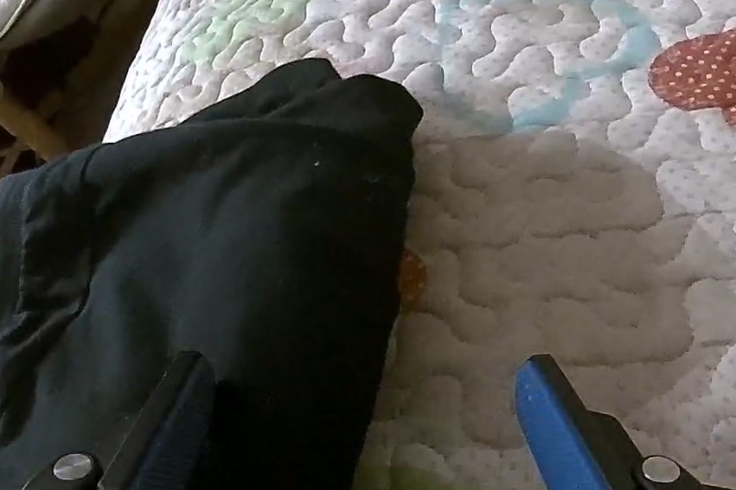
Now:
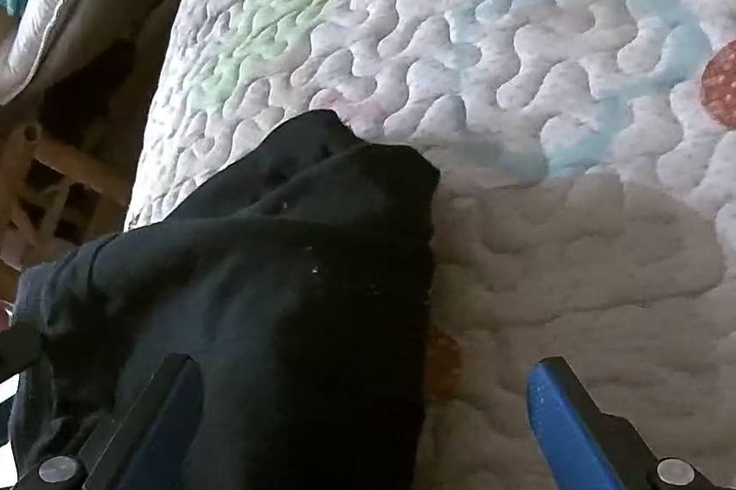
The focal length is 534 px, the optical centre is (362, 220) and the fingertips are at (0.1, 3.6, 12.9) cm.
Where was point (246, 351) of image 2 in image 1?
[244, 224]
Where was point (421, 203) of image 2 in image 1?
[406, 131]
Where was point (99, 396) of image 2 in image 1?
[73, 291]
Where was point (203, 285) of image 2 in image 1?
[205, 177]
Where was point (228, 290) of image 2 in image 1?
[232, 180]
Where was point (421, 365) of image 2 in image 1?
[397, 268]
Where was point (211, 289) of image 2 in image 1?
[213, 179]
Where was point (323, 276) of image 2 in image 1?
[326, 167]
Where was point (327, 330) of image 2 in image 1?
[322, 211]
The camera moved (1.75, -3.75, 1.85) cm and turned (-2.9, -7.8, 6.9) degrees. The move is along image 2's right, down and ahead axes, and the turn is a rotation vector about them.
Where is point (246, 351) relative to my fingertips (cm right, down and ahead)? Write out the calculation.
Match in image 1: (244, 224)
Lens distortion: small
With the camera's turn undone = (244, 224) rotated by (2.9, 7.8, -6.9) degrees = (318, 207)
Disparity in y = 207 - 351 = -144 px
Pixels from centre = 207 - 220 = -13 px
Depth = (focal length × move down - pixels from centre × move ahead) / disparity = (534 × (-3.75) - (-13) × 1.85) / (-144) = (-2002.5 - (-24.05)) / (-144) = -1978.45 / (-144) = 13.7 cm
Right of the camera ≈ -3.1 cm
Down from the camera ≈ 3.5 cm
From the fingertips = (right, down, depth) - fingertips = (-3.1, 3.5, 13.7) - (0.1, 3.6, 12.9) = (-3.2, -0.1, 0.8) cm
Would closing now pinch that exact spot? maybe
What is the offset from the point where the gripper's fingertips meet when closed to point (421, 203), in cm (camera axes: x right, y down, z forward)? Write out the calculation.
Match in image 1: (406, 131)
Lens distortion: small
With the camera's turn undone = (406, 131) rotated by (2.9, 7.8, -6.9) degrees = (468, 92)
Disparity in y = 92 - 203 = -111 px
Pixels from centre = 92 - 220 = -128 px
Depth = (focal length × move down - pixels from centre × move ahead) / disparity = (534 × (-3.75) - (-128) × 1.85) / (-111) = (-2002.5 - (-236.8)) / (-111) = -1765.7 / (-111) = 15.9 cm
Right of the camera = (x - centre x) × depth / focal length = (421 - 362) × 15.9 / 534 = 1.8 cm
Down from the camera = (y - centre y) × depth / focal length = (203 - 220) × 15.9 / 534 = -0.5 cm
From the fingertips = (right, down, depth) - fingertips = (1.8, -0.5, 15.9) - (0.1, 3.6, 12.9) = (1.7, -4.1, 3.0) cm
Would closing now pinch that exact spot? no
